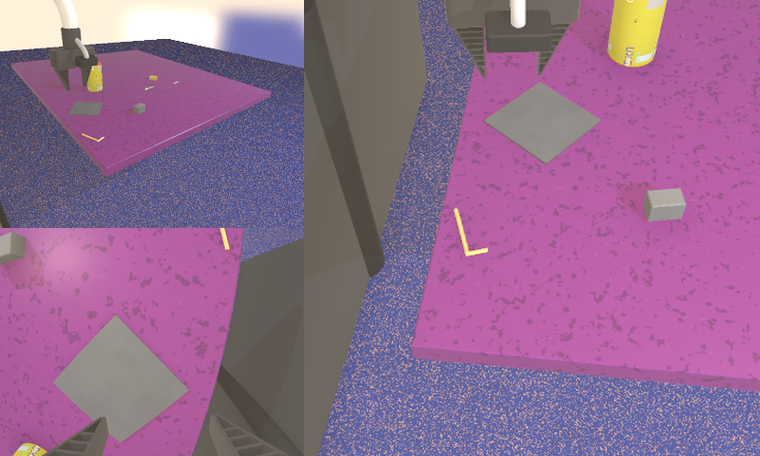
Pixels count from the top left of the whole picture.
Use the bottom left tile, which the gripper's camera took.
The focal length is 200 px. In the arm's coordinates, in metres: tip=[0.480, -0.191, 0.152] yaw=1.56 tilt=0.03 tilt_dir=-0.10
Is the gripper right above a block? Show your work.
Block: pixel (5, 249)
Where the gripper would land: (157, 369)
Error right in the picture ~ -0.145 m
Error up in the picture ~ 0.133 m
Picture right, in the arm's axes = (cos(yaw), sin(yaw)) = (cos(1.56), sin(1.56)) = (0.011, 1.000)
Picture up, in the arm's axes = (-sin(yaw), cos(yaw)) = (-1.000, 0.011)
Move = error right * picture right + error up * picture up = -0.145 * (0.011, 1.000) + 0.133 * (-1.000, 0.011) = (-0.135, -0.144) m
Target = tip + move = (0.480, -0.191) + (-0.135, -0.144) = (0.345, -0.335) m
Distance to move = sqrt((-0.135)**2 + (-0.144)**2) = 0.197 m
Lined up (within 0.02 m)? 0.197 >= 0.02, so no
